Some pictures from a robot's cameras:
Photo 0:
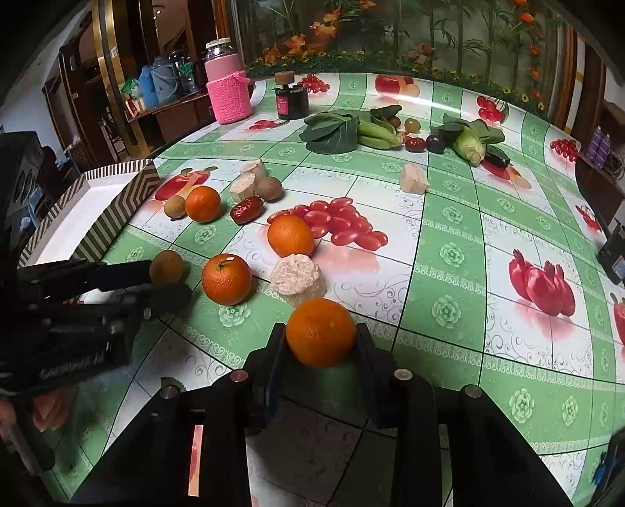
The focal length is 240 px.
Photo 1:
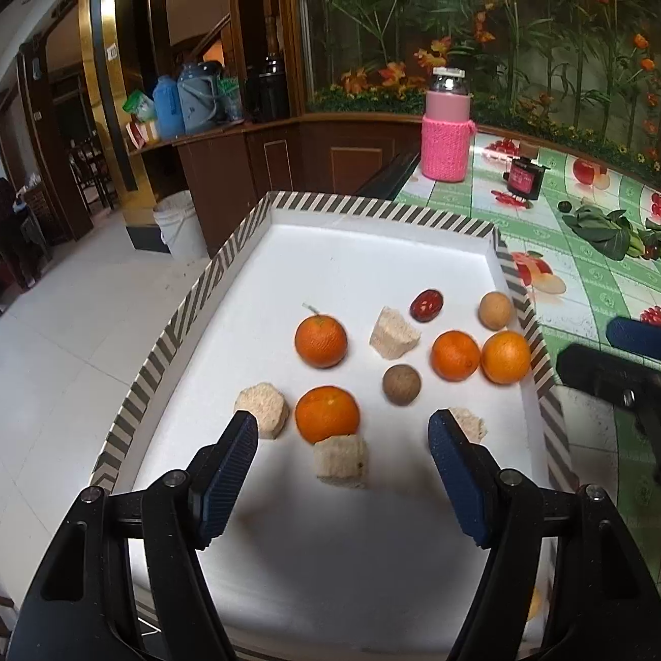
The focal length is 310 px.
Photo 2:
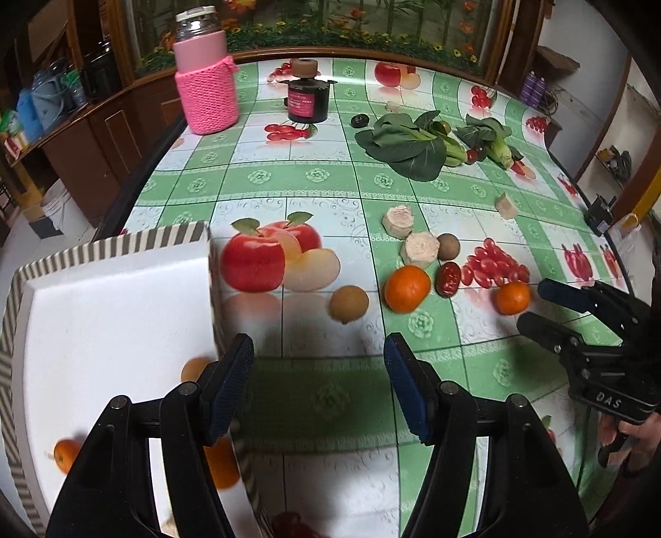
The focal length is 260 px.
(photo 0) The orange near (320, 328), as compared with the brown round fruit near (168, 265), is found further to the right in the image.
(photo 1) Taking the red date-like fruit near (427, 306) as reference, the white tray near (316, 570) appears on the left side in the photo.
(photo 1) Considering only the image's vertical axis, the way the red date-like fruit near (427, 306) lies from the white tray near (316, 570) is up.
